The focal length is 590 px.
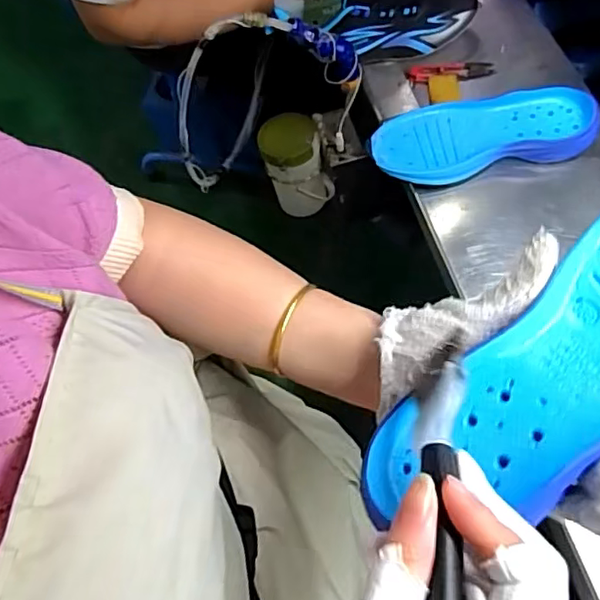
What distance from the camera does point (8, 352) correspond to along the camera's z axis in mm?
227

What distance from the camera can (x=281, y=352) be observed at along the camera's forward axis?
15.01 inches

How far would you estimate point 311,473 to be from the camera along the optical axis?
1.501ft

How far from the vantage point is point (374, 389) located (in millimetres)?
361

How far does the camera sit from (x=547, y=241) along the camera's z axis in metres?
0.303

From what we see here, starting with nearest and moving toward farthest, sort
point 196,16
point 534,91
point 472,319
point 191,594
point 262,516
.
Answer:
1. point 191,594
2. point 472,319
3. point 262,516
4. point 534,91
5. point 196,16

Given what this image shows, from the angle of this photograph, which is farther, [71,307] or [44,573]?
[71,307]

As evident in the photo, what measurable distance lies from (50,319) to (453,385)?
0.178 m

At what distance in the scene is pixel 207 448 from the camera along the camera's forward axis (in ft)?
1.011

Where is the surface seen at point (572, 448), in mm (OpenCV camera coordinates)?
(129, 69, 280)

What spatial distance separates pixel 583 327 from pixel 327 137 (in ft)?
1.602

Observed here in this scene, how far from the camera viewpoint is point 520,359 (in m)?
0.302

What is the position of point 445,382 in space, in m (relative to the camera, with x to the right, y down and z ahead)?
(0.068, 0.038, 0.277)

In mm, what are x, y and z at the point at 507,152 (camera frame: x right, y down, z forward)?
(220, -156, 592)

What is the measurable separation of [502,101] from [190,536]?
53.4 cm

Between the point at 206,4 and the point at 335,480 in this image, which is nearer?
the point at 335,480

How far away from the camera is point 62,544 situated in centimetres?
21.7

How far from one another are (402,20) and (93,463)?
59.0 cm

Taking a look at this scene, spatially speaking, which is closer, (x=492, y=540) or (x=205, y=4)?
(x=492, y=540)

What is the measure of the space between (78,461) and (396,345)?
6.90 inches

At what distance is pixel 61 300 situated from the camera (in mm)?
261

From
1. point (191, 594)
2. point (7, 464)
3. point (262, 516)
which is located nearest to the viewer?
point (7, 464)

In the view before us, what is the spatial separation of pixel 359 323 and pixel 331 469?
0.158 m
